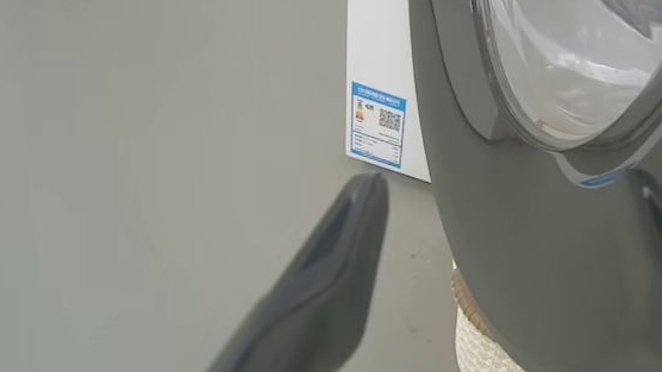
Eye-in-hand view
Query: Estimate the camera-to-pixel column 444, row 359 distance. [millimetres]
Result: 576
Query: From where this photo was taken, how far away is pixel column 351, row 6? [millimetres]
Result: 603
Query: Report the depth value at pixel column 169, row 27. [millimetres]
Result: 966
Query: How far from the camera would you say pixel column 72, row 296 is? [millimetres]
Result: 651
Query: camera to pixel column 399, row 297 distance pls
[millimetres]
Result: 628
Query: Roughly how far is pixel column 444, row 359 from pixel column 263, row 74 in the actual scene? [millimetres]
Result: 503
